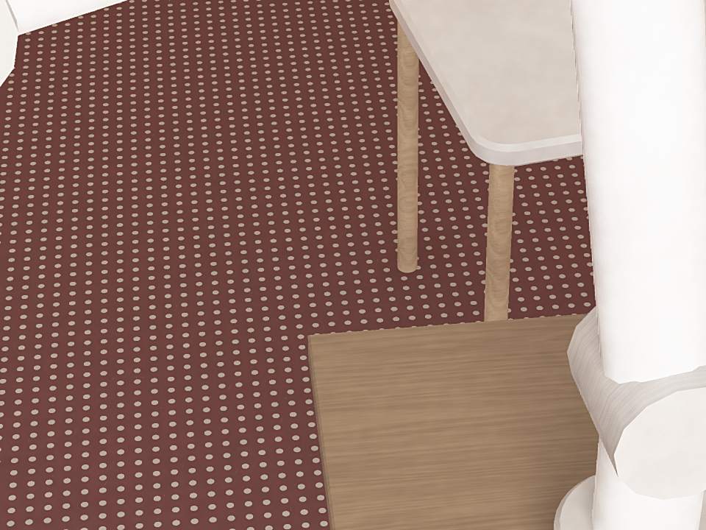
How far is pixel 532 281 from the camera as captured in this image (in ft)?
8.521

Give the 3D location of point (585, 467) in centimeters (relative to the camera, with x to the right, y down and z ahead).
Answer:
(17.7, 15.4, 140.6)

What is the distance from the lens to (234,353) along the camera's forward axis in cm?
248.3

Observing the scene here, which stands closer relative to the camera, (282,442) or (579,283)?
(282,442)

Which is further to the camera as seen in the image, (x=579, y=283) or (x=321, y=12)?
(x=321, y=12)

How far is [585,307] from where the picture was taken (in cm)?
255.0

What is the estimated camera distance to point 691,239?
3.650 feet

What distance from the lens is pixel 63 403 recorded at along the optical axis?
2.408 meters

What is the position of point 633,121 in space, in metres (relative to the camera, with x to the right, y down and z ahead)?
(0.159, -0.081, 1.051)

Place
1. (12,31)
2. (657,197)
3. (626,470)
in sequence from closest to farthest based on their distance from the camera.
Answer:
(12,31) → (657,197) → (626,470)

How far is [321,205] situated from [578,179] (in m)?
0.391

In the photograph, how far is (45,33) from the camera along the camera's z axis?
3.162m

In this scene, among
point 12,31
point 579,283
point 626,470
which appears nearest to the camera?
point 12,31

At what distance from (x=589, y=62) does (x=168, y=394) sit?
145.4 centimetres

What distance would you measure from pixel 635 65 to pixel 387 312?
1535 mm

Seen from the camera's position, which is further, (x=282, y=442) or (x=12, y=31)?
(x=282, y=442)

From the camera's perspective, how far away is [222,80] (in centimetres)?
303.2

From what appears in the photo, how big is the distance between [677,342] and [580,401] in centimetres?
31.5

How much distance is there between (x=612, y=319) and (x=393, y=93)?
1.860m

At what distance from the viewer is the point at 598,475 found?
50.12 inches

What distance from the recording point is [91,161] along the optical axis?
9.355ft

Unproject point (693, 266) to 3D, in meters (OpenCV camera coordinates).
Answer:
(0.207, 0.001, 1.126)

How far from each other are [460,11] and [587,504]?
107.2cm
